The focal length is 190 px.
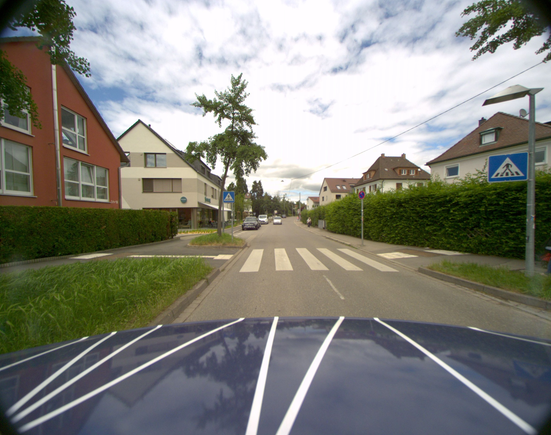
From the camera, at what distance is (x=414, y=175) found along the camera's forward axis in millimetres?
33876

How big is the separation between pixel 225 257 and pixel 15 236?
246 inches

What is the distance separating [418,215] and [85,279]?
1151 centimetres

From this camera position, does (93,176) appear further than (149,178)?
No

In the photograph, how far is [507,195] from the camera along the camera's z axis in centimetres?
618

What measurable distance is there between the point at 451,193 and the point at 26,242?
49.0ft

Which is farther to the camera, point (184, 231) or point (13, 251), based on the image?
point (184, 231)

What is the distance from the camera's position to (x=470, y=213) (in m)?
7.02

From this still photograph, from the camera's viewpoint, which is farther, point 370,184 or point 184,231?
point 370,184

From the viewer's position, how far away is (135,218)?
949 cm

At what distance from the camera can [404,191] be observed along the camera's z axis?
400 inches

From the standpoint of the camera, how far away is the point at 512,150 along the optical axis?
17050 mm

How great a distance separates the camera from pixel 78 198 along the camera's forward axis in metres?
11.1

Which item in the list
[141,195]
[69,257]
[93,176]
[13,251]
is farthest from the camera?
[141,195]

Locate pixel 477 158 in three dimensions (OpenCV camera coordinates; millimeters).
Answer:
(19991, -5833, 19194)

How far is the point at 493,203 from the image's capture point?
251 inches

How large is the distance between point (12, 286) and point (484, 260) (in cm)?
1254

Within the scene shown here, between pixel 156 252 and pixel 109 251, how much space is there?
5.82ft

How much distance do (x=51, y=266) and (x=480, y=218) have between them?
48.2ft

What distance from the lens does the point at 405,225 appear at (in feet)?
30.5

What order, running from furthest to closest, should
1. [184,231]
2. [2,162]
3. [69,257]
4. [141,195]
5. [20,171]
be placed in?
1. [141,195]
2. [184,231]
3. [20,171]
4. [2,162]
5. [69,257]

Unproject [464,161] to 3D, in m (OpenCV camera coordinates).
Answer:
(19.62, -5.74, 20.08)

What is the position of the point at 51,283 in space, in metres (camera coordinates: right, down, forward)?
(-4.51, 1.32, 3.91)
